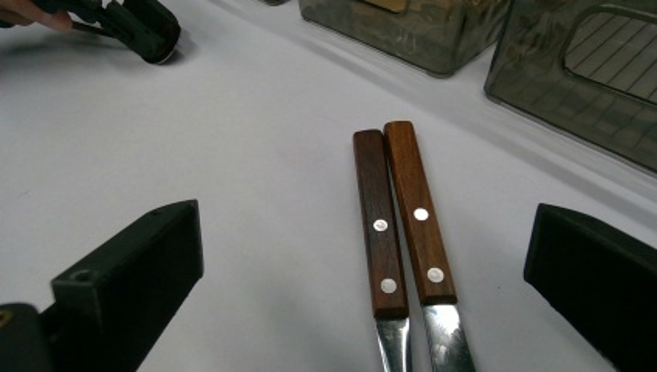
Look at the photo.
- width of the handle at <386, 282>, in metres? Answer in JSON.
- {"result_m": 0.013}
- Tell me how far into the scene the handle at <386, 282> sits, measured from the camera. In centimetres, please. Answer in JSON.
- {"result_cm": 12.5}
